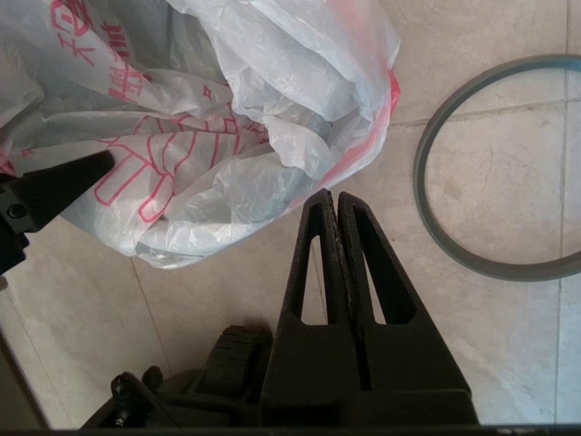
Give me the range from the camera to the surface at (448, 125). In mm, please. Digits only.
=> 429
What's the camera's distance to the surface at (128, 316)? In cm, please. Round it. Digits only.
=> 67
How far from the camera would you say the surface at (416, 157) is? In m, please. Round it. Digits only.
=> 0.44
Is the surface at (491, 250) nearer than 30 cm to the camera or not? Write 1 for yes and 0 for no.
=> 0
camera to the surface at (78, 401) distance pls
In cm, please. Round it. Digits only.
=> 79
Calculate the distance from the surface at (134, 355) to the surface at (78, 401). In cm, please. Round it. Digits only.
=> 21
